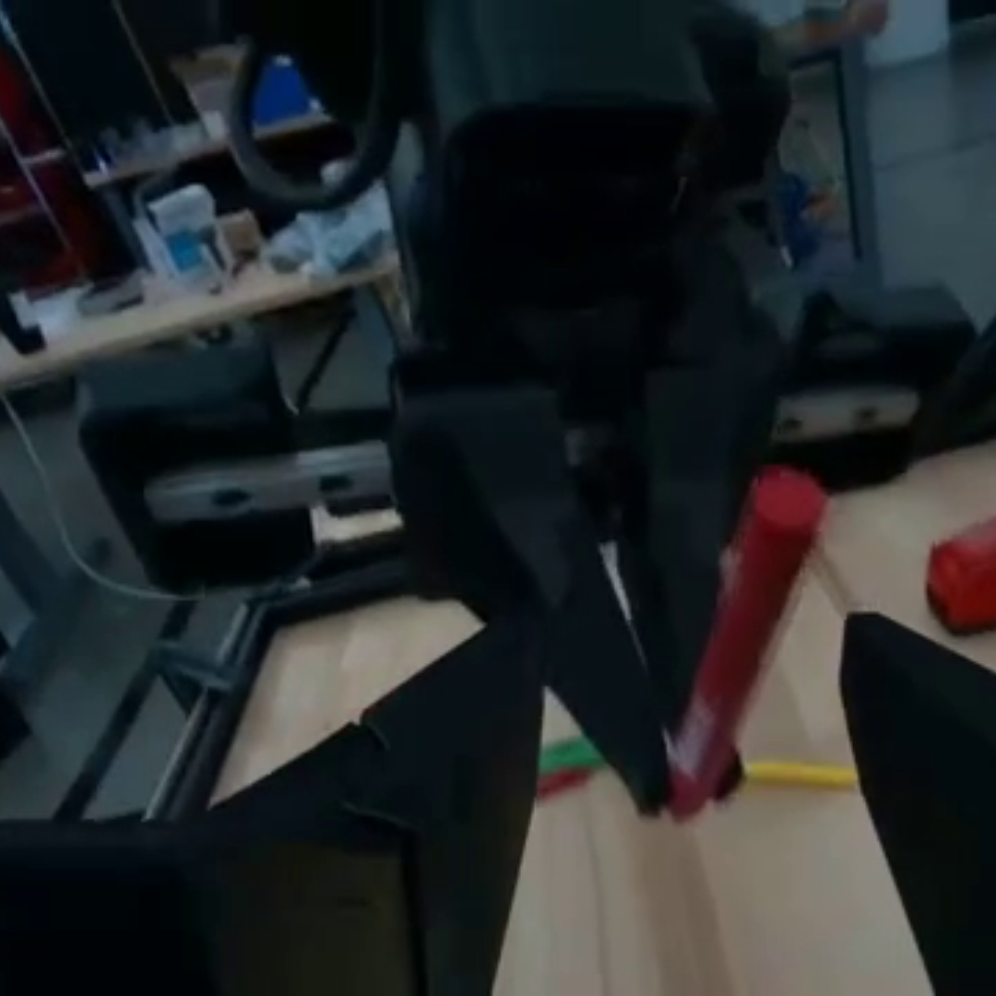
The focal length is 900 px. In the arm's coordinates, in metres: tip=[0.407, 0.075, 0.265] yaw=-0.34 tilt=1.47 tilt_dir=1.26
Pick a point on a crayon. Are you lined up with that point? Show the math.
Crayon: at (729, 634)
Going straight down, the gripper lands at: (713, 662)
Offset right in the picture ≈ 0.003 m
Offset up in the picture ≈ -0.001 m
Picture right, in the arm's axes = (cos(yaw), sin(yaw)) = (cos(-0.34), sin(-0.34)) = (0.943, -0.333)
Picture up, in the arm's axes = (-sin(yaw), cos(yaw)) = (0.333, 0.943)
Move = offset right · picture right + offset up · picture up = 0.003 · (0.943, -0.333) + (-0.001) · (0.333, 0.943) = (0.002, -0.002) m
New position = tip + move = (0.407, 0.075) + (0.002, -0.002) = (0.409, 0.073) m
Distance to move = √(0.002² + (-0.002)²) = 0.003 m
Lined up (within 0.02 m)? 0.003 < 0.02, so yes
